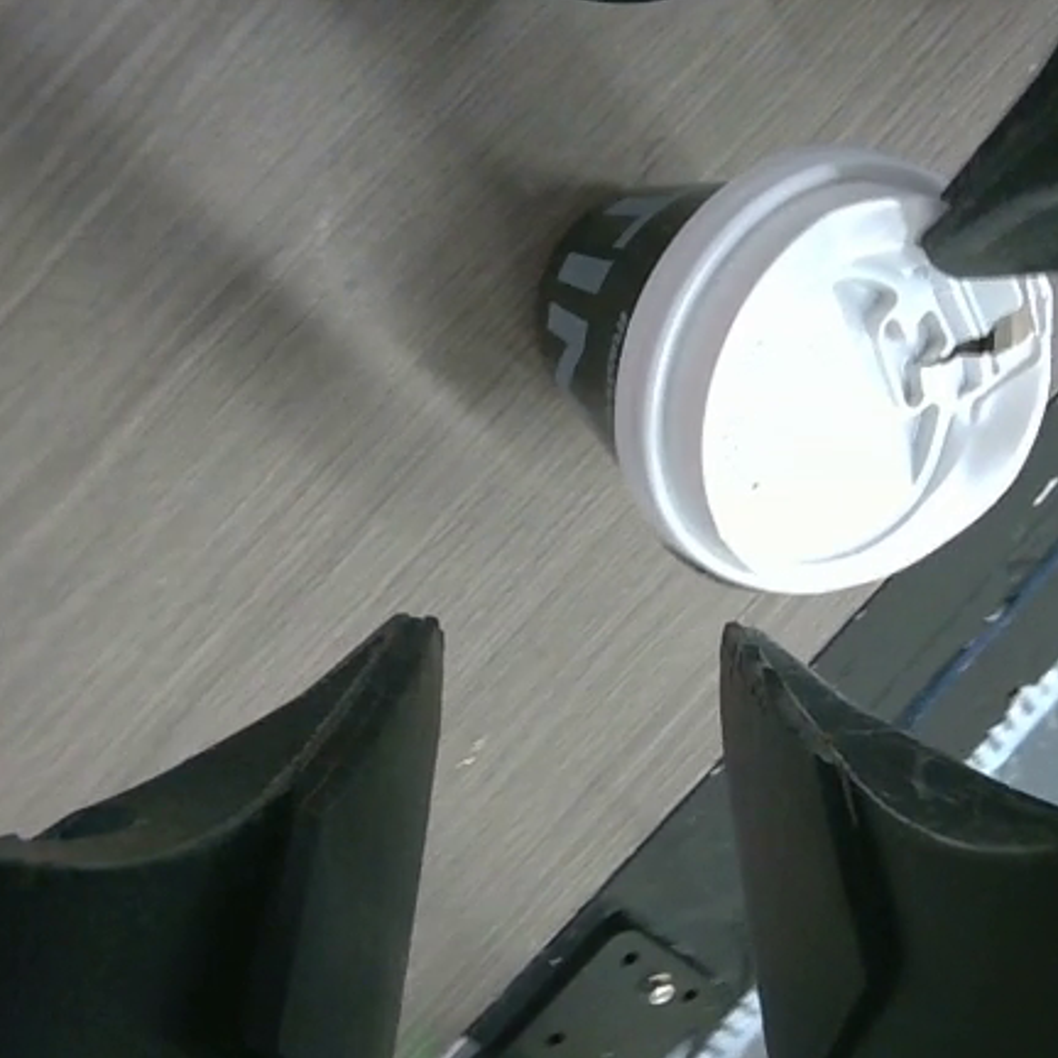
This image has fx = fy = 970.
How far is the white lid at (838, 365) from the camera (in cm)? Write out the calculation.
Actual span ≈ 6.9 cm
Edges: (676, 544), (930, 265)
Span in pixels = √((930 - 676)² + (544 - 265)²) = 377 px
Depth = focal length · actual span / span in pixels = 970 · 6.9 / 377 = 17.8 cm
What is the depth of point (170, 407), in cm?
23.4
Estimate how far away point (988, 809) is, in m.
0.076
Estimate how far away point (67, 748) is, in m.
0.251
